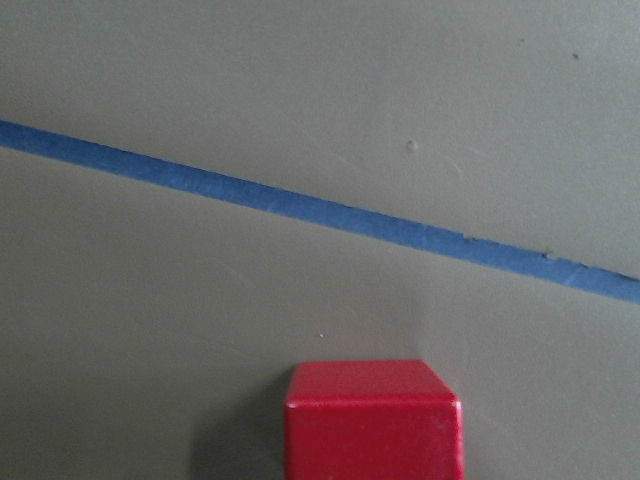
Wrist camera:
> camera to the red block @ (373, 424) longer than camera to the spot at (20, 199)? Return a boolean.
False
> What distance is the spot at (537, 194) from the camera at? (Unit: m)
About 0.177 metres.
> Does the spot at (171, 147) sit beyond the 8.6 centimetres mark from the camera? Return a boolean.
True
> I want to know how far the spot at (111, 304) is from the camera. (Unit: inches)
The camera is 7.0 inches from the spot at (111, 304).
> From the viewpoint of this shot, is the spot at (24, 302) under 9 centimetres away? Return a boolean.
False
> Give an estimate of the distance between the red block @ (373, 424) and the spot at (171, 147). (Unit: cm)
Around 12.3 centimetres.
